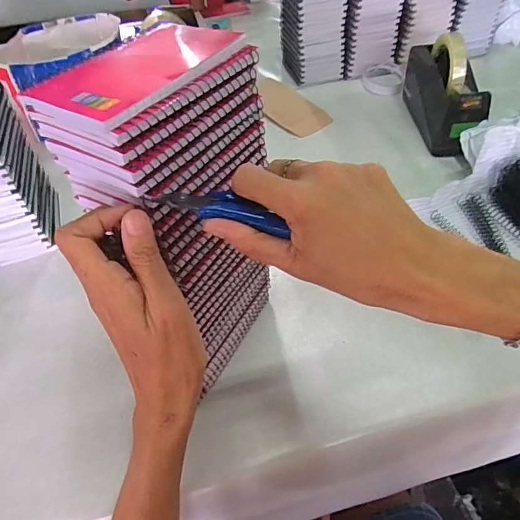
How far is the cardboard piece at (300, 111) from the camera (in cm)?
77.2
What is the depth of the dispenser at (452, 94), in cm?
64.7
